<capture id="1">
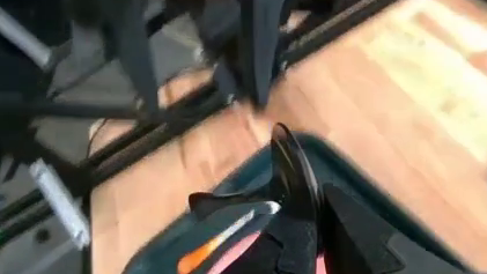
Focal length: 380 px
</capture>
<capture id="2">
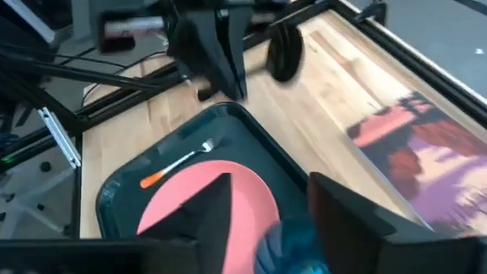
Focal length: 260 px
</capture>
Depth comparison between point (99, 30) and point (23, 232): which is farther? Point (23, 232)
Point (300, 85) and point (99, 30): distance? 17.3 inches
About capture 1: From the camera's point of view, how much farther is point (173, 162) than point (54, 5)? 18.0 inches
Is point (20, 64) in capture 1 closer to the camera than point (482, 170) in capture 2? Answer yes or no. No
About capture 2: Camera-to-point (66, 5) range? 128.7 inches
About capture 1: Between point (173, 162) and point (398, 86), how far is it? 15.2 inches
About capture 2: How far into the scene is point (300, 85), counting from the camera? 22.3 inches
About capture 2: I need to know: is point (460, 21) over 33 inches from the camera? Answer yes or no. Yes
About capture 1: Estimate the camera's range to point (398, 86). 20.6 inches
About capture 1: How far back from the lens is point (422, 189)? 16.5 inches
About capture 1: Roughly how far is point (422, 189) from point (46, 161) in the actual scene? 22.7 inches
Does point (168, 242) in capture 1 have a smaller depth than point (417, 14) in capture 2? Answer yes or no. Yes
